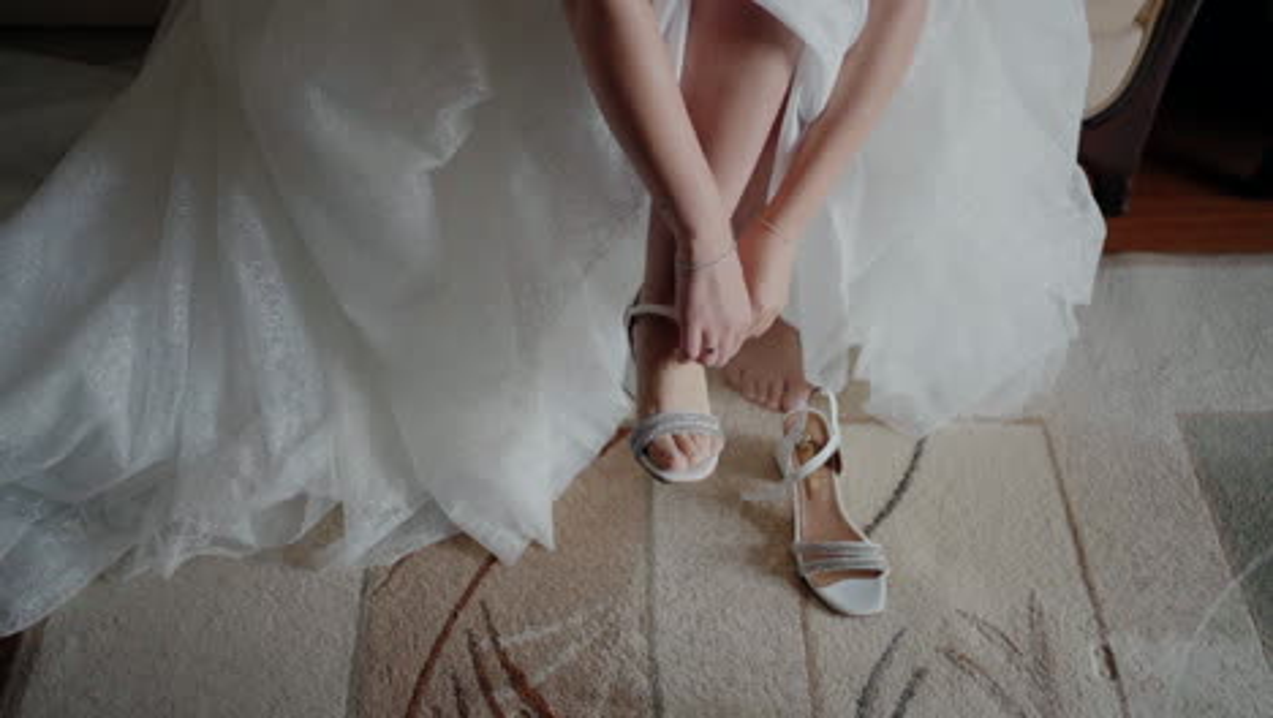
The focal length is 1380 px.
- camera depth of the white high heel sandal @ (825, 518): 1.462 meters
